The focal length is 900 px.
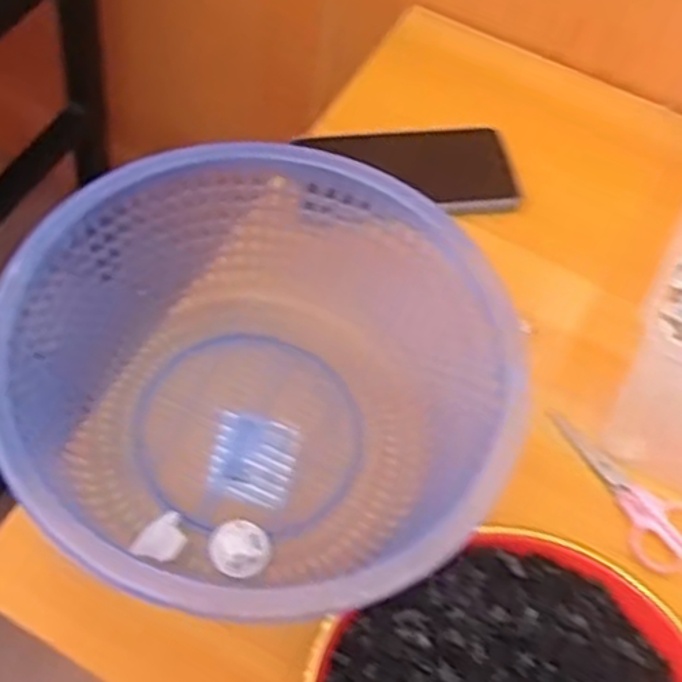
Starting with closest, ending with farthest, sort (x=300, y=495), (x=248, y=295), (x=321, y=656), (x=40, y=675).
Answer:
1. (x=321, y=656)
2. (x=300, y=495)
3. (x=248, y=295)
4. (x=40, y=675)

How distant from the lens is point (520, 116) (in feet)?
2.299

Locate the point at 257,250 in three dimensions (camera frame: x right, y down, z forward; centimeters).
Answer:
(-5.6, -5.8, 58.1)

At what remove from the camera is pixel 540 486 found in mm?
559

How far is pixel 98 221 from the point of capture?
0.510 meters

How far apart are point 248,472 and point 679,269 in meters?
0.335

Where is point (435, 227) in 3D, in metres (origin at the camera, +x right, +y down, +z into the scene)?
(0.052, -0.065, 0.526)

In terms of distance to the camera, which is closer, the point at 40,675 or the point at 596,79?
the point at 596,79

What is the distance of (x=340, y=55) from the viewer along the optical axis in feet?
2.849

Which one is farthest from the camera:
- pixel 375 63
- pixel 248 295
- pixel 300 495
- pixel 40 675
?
pixel 40 675

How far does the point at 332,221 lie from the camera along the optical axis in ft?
1.834

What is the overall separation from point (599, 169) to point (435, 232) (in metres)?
0.214

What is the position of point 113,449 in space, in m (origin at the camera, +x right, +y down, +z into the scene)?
(-0.139, 0.066, 0.530)

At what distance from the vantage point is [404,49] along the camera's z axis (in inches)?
28.67

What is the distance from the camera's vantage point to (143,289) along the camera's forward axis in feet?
1.859

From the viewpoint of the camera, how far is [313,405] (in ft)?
1.864

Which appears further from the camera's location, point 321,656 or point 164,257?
point 164,257

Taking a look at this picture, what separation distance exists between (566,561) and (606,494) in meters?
0.071

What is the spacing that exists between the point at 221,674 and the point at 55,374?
193mm

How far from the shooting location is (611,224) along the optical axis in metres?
0.665

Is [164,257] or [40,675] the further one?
[40,675]

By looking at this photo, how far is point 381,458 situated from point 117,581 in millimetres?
198

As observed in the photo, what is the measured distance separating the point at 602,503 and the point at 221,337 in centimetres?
25.8
